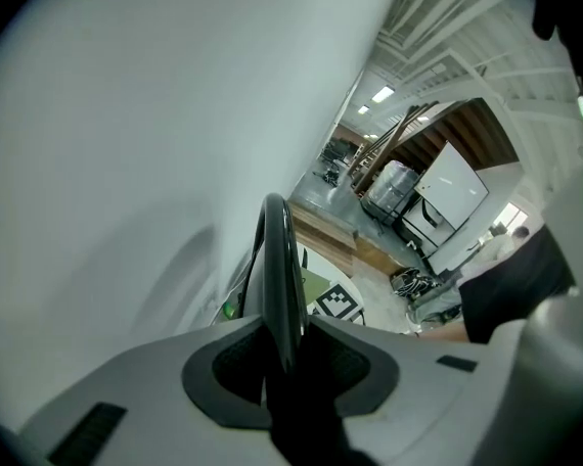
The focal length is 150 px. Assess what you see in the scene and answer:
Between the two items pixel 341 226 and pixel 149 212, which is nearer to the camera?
pixel 149 212

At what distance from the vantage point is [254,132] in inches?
11.26

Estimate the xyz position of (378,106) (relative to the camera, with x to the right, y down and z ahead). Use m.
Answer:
(2.645, -3.843, 3.582)

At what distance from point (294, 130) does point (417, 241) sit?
3209mm

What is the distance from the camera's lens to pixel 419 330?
142.3 cm

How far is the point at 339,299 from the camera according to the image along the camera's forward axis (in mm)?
248

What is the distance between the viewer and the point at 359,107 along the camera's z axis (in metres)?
4.302

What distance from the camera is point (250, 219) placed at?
0.634 metres

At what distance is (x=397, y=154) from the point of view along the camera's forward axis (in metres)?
2.871

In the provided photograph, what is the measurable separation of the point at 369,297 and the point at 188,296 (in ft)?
5.941

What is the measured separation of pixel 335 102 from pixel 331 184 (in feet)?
6.183

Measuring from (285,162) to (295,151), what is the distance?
0.142 meters

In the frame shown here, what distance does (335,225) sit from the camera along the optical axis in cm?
201.5

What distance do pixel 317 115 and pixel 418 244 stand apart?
3.052 metres

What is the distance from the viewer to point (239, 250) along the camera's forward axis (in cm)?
71.7

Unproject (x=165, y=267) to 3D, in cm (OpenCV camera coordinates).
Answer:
(-20.8, 5.5, 20.8)

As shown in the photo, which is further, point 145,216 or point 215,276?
point 215,276

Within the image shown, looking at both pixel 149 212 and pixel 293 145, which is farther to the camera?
pixel 293 145

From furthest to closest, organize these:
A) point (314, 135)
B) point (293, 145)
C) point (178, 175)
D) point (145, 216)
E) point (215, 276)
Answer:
1. point (314, 135)
2. point (293, 145)
3. point (215, 276)
4. point (178, 175)
5. point (145, 216)

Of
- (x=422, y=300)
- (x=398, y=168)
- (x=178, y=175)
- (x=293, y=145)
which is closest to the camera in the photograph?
(x=178, y=175)

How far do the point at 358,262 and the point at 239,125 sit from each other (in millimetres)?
2139

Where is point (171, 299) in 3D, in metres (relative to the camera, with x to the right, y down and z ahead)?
(-0.260, 0.144, 0.265)

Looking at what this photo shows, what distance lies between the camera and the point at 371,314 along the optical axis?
1.418 metres
